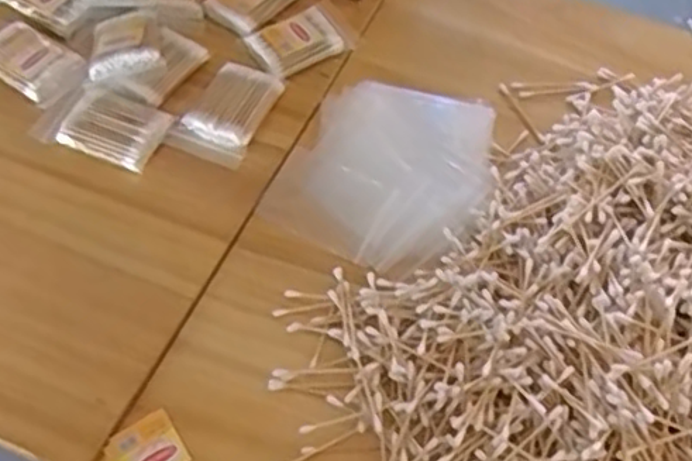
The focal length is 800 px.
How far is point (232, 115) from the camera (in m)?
0.659
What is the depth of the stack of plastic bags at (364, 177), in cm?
64.8
